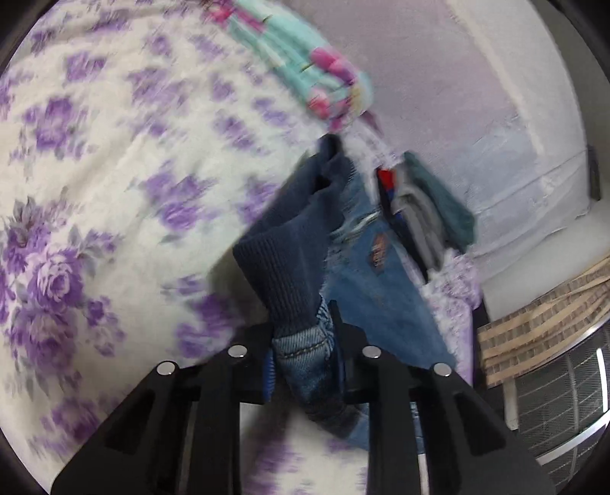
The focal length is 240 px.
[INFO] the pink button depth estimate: no pink button visible
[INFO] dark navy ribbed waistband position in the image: (x=284, y=263)
